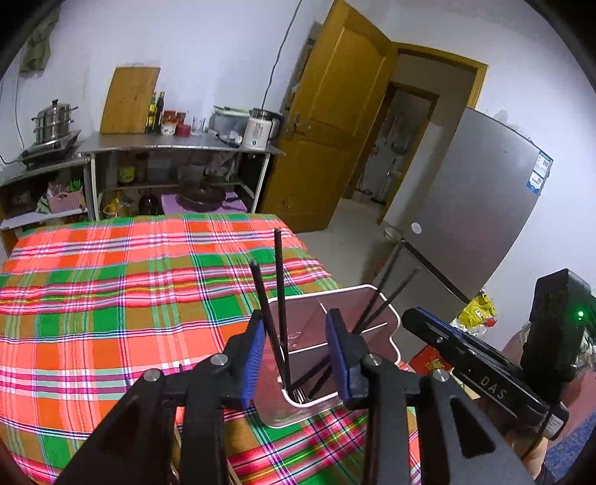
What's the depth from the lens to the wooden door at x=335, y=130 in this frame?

1497 mm.

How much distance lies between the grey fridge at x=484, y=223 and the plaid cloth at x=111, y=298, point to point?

1190 mm.

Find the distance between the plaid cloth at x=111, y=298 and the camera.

261 mm.

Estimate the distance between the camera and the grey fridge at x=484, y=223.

716 mm.

